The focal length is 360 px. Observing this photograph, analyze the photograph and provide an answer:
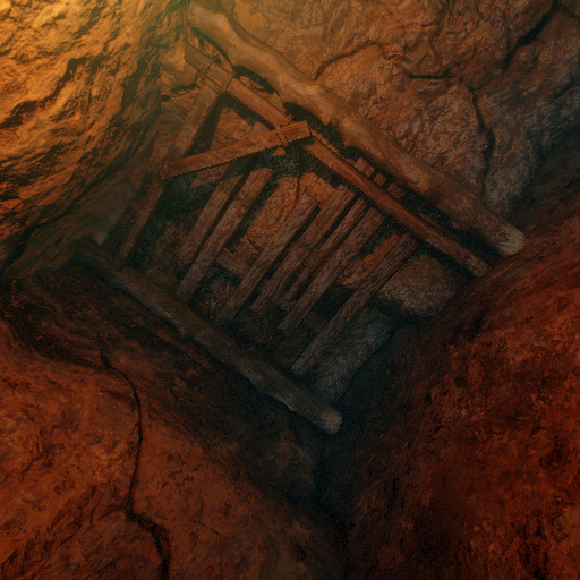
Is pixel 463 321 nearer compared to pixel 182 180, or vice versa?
pixel 463 321

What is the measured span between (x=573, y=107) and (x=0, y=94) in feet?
20.1

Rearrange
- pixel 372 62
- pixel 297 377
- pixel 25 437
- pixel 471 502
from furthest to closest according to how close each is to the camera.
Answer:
1. pixel 297 377
2. pixel 372 62
3. pixel 25 437
4. pixel 471 502

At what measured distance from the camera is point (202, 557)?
126 inches

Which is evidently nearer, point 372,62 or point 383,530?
point 383,530

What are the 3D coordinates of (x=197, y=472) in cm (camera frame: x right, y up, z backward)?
(-91, -178, -365)

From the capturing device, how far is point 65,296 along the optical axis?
4652 millimetres

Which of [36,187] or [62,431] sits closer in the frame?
[62,431]

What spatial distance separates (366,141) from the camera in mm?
3958

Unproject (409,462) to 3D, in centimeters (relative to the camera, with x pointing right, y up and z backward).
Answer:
(111, -159, -351)

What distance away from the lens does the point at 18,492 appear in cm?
273

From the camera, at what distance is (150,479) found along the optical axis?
3.37 m

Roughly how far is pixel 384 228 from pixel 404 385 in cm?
204

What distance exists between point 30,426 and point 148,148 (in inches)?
150

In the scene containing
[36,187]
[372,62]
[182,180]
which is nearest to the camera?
[36,187]

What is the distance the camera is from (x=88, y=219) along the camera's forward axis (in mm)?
4811

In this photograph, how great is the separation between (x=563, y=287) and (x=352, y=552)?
116 inches

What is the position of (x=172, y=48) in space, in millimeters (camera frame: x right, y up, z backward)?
(-1322, 2730, -3884)

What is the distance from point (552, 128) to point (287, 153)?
351 cm

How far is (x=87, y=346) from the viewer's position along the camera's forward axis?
14.3 ft

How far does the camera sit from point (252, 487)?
3.90 metres

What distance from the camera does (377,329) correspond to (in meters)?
5.81

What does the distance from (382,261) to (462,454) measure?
2446mm
